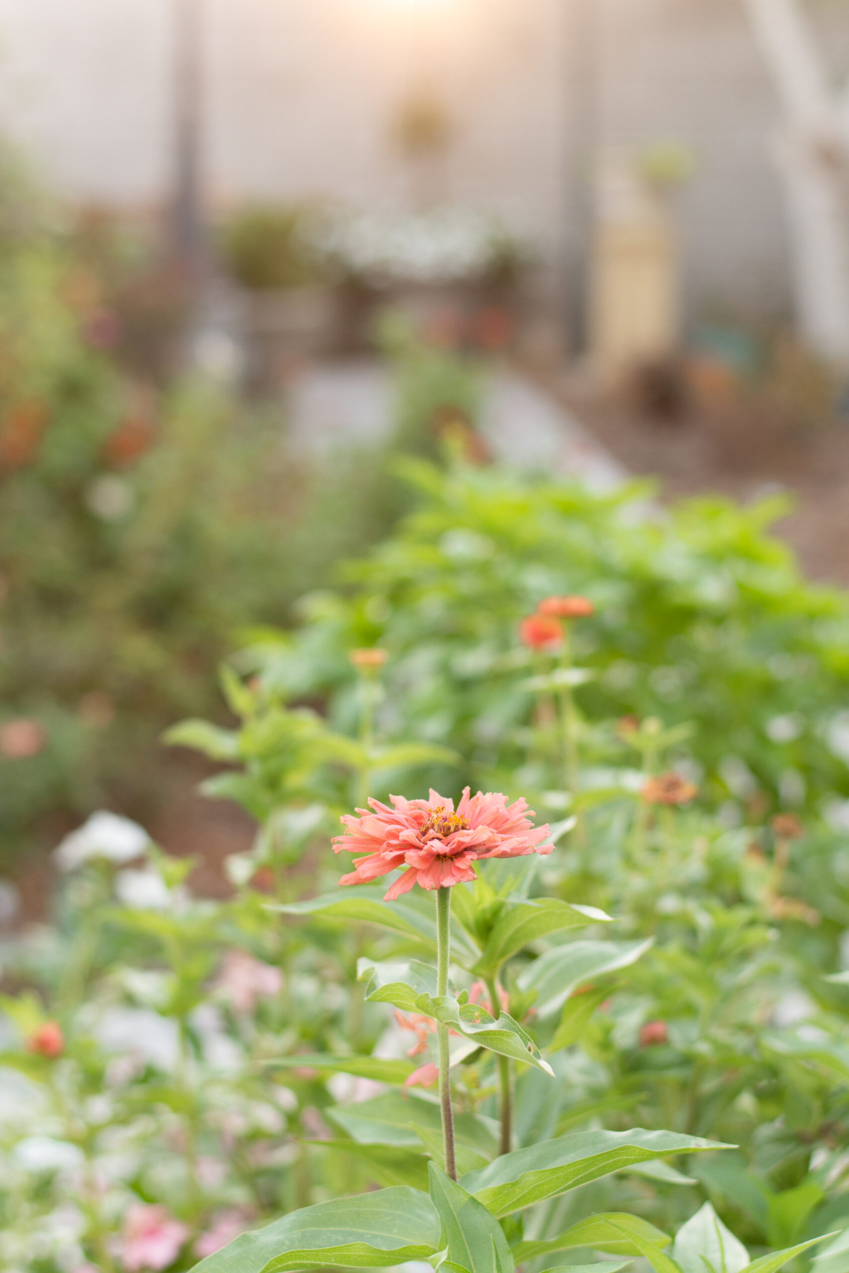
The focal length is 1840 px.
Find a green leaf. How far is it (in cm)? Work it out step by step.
Position in the image: (569, 1164)
Endpoints: (465, 1187), (727, 1146)
Size in pixels = √((727 − 465)² + (1187 − 1146)²) = 265 px
True size ≈ 10.0 cm
Depth = focal length × true size / size in pixels = 1840 × 10.0 / 265 = 69.4 cm
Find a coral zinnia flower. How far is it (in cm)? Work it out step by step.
Position in the image: (435, 838)
Endpoints: (336, 851), (547, 828)
Size in pixels = √((547 − 336)² + (851 − 828)²) = 212 px
True size ≈ 7.9 cm
Depth = focal length × true size / size in pixels = 1840 × 7.9 / 212 = 68.6 cm
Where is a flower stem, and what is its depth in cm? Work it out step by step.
Position in the image: (444, 1028)
Endpoints: (442, 890), (452, 1178)
Size in pixels = √((452 − 442)² + (1178 − 890)²) = 288 px
True size ≈ 10.7 cm
Depth = focal length × true size / size in pixels = 1840 × 10.7 / 288 = 68.4 cm
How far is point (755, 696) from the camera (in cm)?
92.6
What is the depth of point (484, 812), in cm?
68.6
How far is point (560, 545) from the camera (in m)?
0.95
